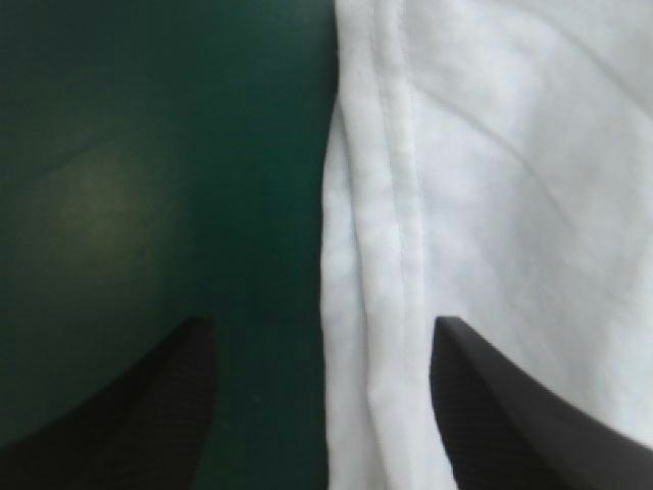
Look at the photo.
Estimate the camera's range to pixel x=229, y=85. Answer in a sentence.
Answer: The range from the camera to pixel x=229, y=85 is 0.13 m.
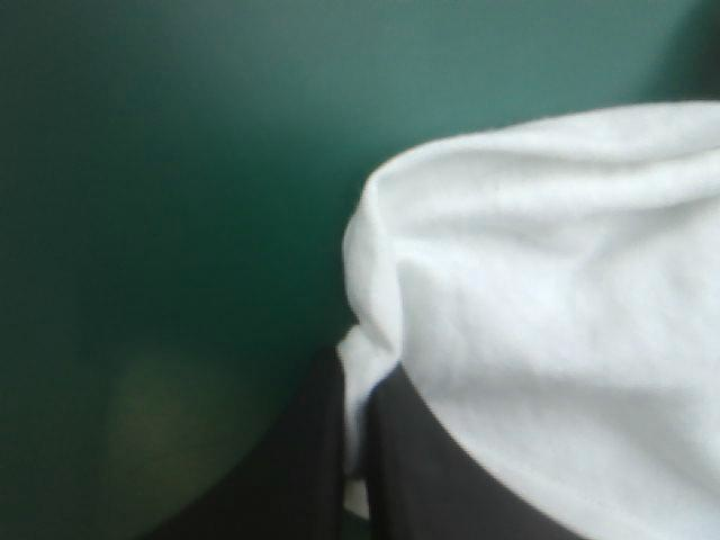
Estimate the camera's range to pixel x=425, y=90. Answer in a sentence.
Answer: The range from the camera to pixel x=425, y=90 is 0.11 m.
